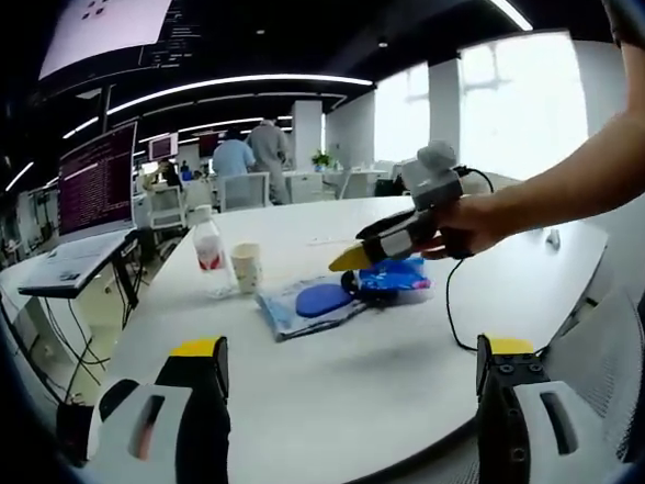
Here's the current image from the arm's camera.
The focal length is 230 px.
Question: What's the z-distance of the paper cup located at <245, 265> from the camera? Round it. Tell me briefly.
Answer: Maybe 0.4 m.

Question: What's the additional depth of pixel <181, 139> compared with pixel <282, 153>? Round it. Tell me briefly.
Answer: 2.4 m behind.

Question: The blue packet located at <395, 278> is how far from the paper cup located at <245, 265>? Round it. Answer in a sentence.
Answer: It comes to 0.3 m.

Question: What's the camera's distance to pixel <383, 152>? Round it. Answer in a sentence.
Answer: It's 4.3 m away.

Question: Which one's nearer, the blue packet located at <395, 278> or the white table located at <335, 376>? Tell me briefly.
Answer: Should be the white table.

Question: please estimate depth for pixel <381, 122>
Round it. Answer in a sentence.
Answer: I'd estimate 4.1 m.

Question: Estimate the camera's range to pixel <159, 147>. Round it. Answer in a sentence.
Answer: I'd say 2.6 m.

